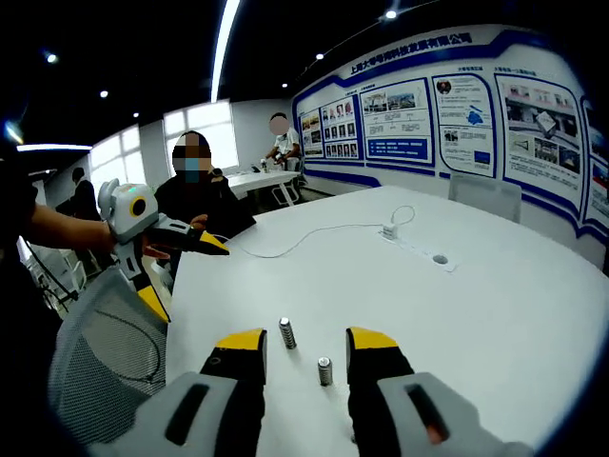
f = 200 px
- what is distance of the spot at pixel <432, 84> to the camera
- ~4.4 ft
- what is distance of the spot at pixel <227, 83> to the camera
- ~10.3 ft
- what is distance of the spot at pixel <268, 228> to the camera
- ~2.3 ft
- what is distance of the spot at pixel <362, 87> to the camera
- ~7.3 ft
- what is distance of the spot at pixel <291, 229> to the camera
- ~2.2 ft
